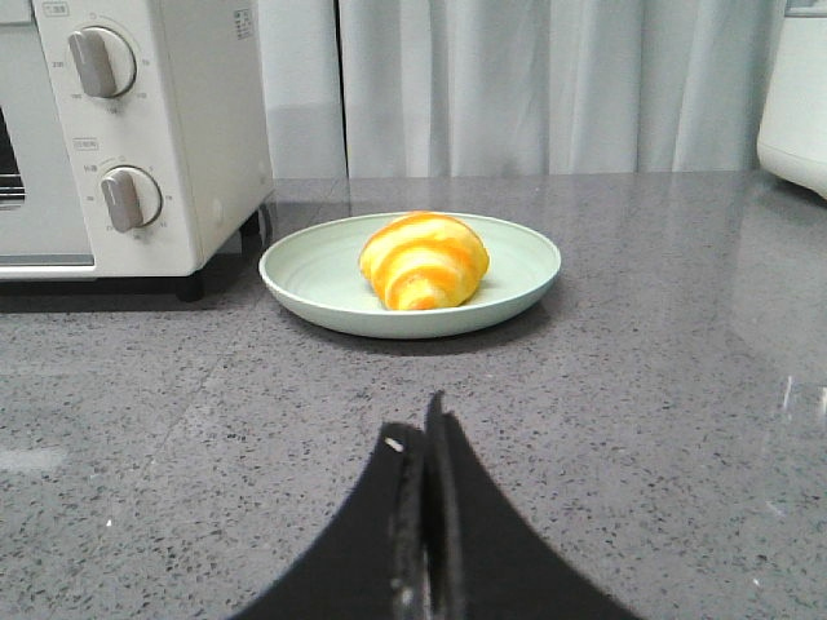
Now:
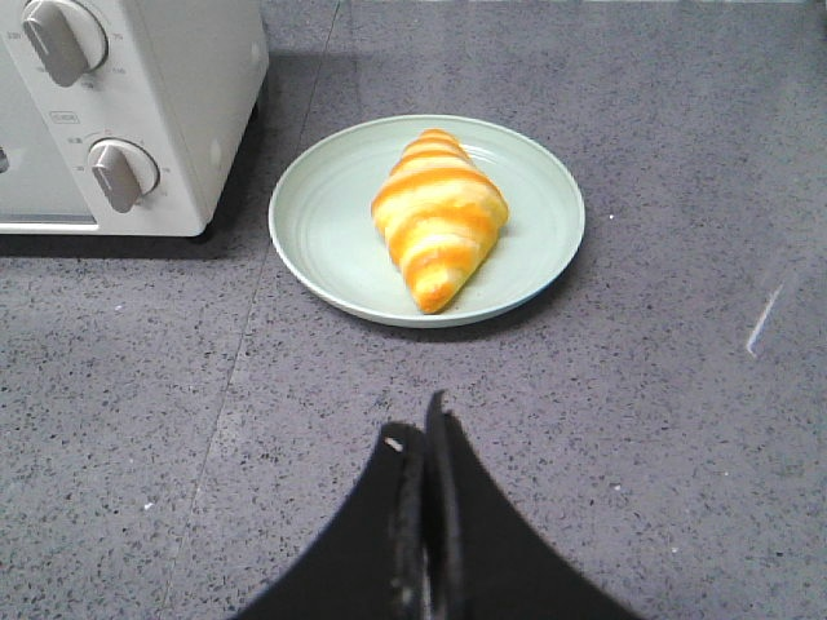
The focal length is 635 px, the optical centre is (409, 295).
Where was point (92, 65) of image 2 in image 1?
[119, 88]
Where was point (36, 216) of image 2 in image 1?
[38, 257]
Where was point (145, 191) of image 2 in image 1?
[146, 221]
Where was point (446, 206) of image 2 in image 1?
[428, 238]
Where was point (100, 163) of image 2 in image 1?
[110, 177]
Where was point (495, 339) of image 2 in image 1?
[481, 352]
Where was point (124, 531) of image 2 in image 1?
[61, 495]
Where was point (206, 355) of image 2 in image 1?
[181, 369]
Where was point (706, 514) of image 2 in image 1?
[724, 468]
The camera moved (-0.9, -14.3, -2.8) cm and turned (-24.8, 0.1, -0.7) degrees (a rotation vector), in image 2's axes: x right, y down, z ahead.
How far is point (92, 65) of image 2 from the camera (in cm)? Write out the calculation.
Match in image 1: (119, 88)
Lens distortion: small
With the camera's turn undone = (119, 88) rotated by (24.8, -0.1, 0.7) degrees = (36, -300)
Shift in y = -300 − 65 = -365 px
Pixels from centre = -300 − 295 = -595 px
Depth = (focal length × move down − pixels from centre × move ahead) / shift = (635 × (-14.3) − (-595) × (-2.8)) / (-365) = (-9080.5 − 1666) / (-365) = -10746.5 / (-365) = 29.4 cm
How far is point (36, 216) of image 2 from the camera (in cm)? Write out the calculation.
Match in image 1: (38, 257)
Lens distortion: small
With the camera's turn undone = (38, 257) rotated by (24.8, -0.1, 0.7) degrees = (-11, -52)
Shift in y = -52 − 216 = -268 px
Pixels from centre = -52 − 295 = -347 px
Depth = (focal length × move down − pixels from centre × move ahead) / shift = (635 × (-14.3) − (-347) × (-2.8)) / (-268) = (-9080.5 − 971.6) / (-268) = -10052.1 / (-268) = 37.5 cm
